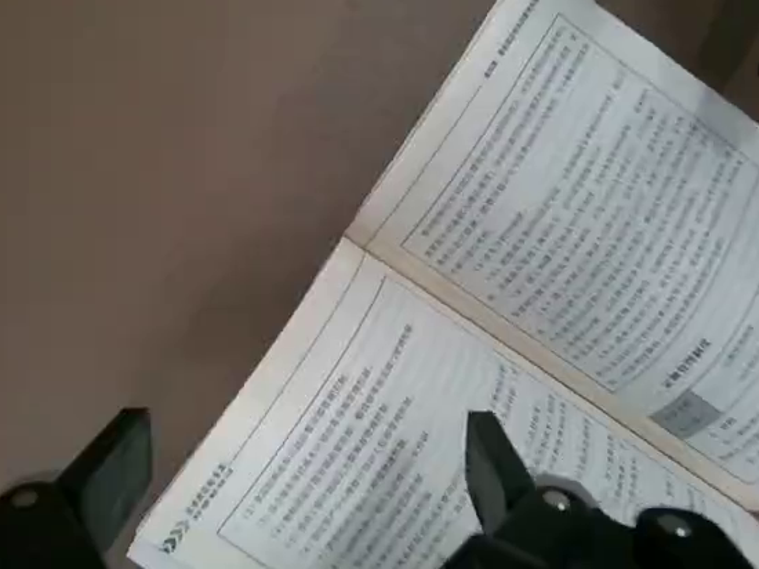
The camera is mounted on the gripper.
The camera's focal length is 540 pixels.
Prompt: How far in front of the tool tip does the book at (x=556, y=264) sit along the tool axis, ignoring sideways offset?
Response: Approximately 80 mm.

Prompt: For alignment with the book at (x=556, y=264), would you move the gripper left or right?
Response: The book at (x=556, y=264)? right.

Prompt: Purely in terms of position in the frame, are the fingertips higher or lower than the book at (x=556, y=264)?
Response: In the frame, the fingertips appear lower than the book at (x=556, y=264).

